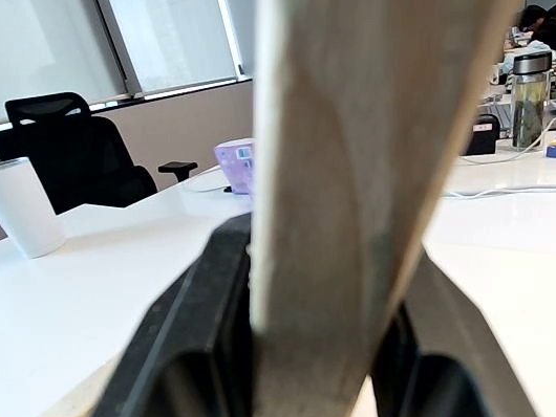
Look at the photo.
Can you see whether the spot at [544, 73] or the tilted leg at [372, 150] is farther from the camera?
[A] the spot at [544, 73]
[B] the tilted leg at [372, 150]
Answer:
A
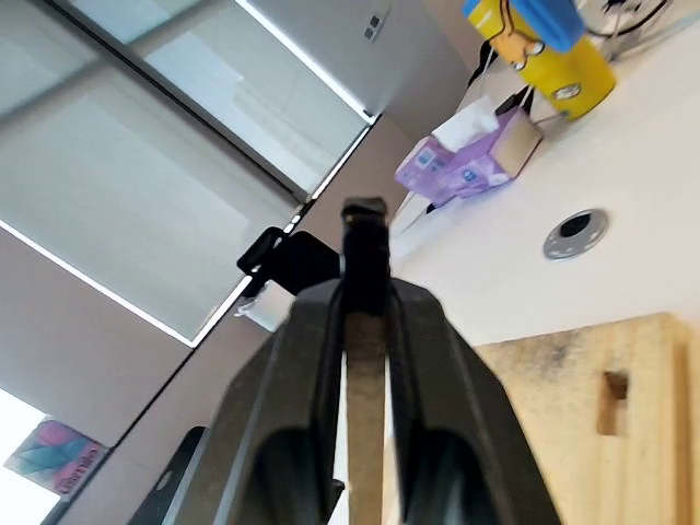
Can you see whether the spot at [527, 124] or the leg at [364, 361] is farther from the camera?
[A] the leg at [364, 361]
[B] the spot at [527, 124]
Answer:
B
